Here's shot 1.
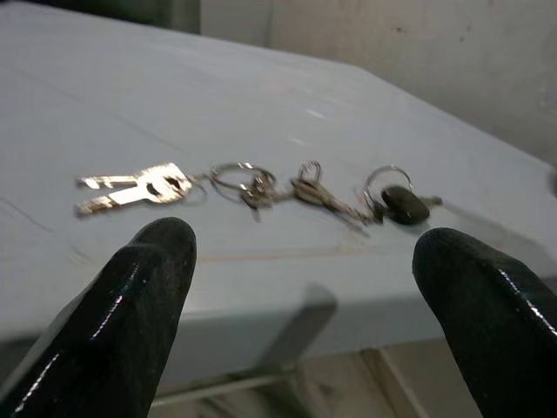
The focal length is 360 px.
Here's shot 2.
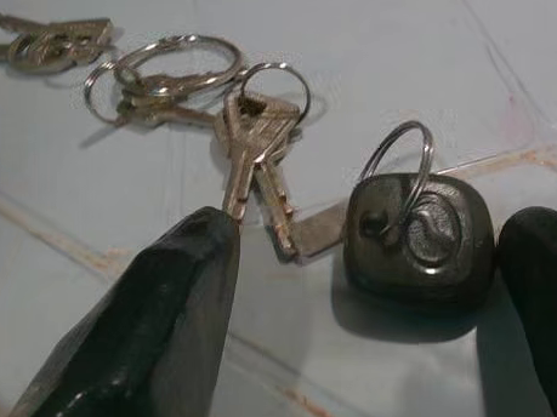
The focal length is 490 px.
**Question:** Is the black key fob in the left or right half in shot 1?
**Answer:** right

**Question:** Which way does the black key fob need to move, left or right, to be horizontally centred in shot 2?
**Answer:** left

